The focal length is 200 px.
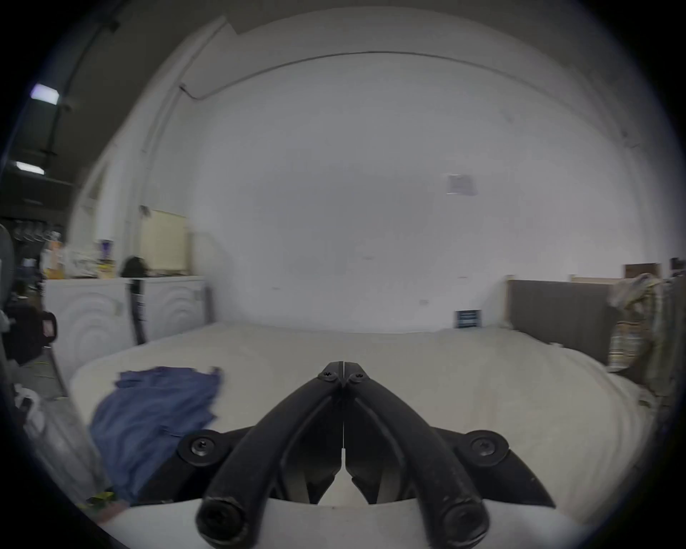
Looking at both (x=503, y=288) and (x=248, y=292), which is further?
(x=248, y=292)

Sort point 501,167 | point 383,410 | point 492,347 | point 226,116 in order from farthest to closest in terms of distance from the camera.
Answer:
point 226,116 → point 501,167 → point 492,347 → point 383,410

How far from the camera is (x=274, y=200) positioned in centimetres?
136.2

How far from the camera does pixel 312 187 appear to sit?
1313mm

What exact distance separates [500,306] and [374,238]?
0.982m

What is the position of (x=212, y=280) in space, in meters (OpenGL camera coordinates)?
(-1.087, -0.043, -1.477)

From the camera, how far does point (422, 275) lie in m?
1.198

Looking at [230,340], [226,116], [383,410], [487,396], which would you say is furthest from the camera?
[226,116]

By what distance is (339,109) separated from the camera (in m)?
1.270

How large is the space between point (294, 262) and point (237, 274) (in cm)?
50.4

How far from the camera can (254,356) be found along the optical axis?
0.748 metres

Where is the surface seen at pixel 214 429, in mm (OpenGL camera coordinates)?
(-294, -354, -312)

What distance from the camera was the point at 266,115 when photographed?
1.379 m

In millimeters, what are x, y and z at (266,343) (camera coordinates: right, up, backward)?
(-376, -336, -918)

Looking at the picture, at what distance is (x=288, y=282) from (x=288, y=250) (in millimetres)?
219

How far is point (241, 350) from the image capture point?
31.28 inches

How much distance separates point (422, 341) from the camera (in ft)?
3.036

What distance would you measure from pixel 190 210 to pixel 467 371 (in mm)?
2321

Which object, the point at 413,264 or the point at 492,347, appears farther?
the point at 413,264

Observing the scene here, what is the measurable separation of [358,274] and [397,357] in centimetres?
61.7

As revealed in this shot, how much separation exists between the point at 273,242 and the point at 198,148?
1.547 m

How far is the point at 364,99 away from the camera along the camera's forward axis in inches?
48.69

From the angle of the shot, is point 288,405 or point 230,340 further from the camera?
point 230,340
